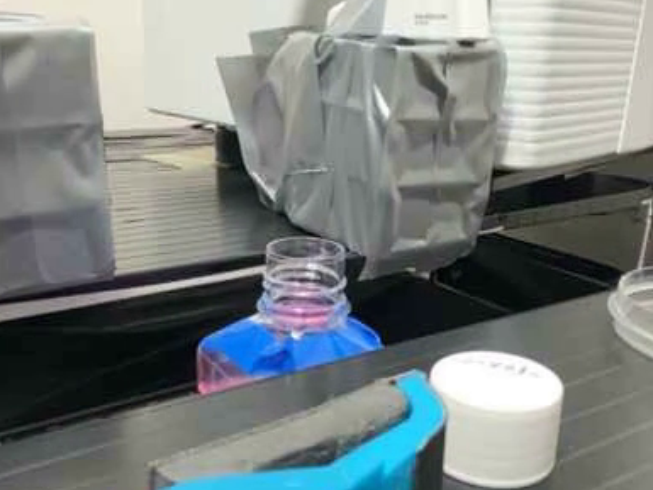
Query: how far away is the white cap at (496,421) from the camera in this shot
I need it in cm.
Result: 20.3 cm
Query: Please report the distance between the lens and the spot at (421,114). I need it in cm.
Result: 40.1 cm
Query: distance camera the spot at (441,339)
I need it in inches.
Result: 12.2 in
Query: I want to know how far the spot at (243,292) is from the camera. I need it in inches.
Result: 16.7 in
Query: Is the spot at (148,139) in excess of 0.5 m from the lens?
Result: yes
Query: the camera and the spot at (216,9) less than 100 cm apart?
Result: yes
